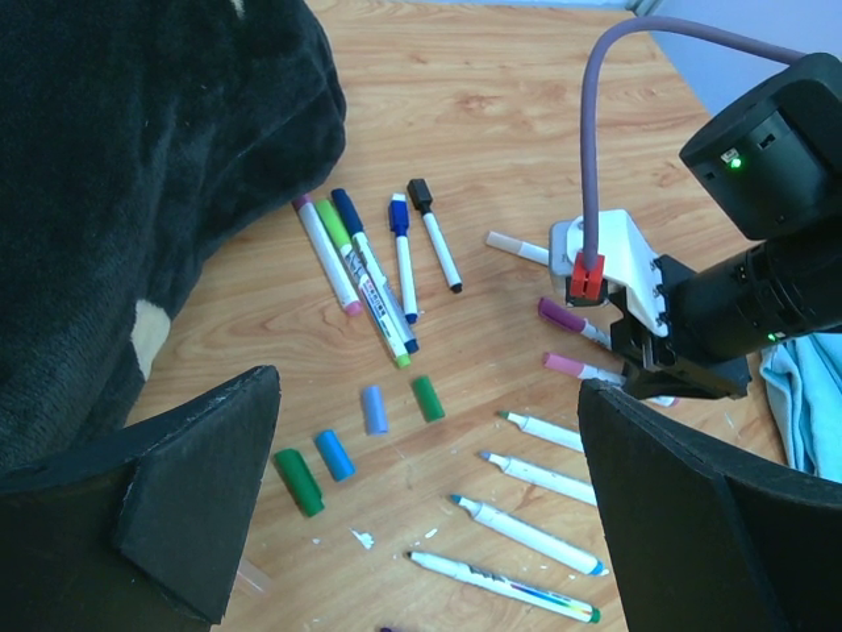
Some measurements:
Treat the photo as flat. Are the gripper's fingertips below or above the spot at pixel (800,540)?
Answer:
The gripper's fingertips appear above the spot at pixel (800,540) in the photo.
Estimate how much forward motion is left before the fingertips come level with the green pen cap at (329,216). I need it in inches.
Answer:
8.8 in in the pointing direction.
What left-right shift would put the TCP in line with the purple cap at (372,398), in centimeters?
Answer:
About 3.8 cm left.
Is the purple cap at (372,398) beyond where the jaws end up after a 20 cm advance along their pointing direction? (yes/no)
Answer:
no
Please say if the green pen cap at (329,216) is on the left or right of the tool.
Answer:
The green pen cap at (329,216)? left.
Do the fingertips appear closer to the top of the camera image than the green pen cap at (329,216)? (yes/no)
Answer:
No.
